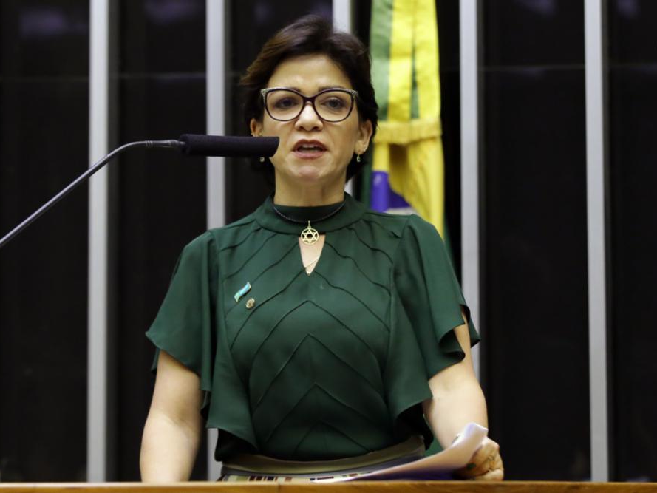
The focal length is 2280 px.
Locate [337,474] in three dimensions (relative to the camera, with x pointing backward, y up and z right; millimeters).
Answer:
(-4102, -410, 16)

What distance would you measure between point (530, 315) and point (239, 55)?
69.3 inches

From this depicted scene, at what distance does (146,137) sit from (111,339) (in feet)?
2.97

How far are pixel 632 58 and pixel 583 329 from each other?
1.17 meters

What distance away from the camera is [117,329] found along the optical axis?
10.2m

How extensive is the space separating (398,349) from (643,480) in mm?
5718

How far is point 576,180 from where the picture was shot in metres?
9.75

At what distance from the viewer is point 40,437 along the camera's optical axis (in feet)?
33.4

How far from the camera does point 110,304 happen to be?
10.0 metres

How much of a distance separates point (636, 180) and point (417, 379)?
18.4ft

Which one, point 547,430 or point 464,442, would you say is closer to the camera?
point 464,442

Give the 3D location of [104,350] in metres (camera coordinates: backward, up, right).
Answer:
(-9.92, -0.45, -0.98)

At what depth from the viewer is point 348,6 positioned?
9.73 m

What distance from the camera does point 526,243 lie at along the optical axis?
32.1ft

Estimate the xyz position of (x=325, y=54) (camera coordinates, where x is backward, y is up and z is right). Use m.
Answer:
(-4.54, 0.38, -0.01)

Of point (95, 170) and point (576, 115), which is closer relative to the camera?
point (95, 170)

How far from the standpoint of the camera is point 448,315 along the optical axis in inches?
168

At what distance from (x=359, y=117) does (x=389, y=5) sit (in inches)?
186

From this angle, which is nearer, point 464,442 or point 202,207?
point 464,442

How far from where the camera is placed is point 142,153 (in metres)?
10.2

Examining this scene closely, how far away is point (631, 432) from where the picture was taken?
31.6ft
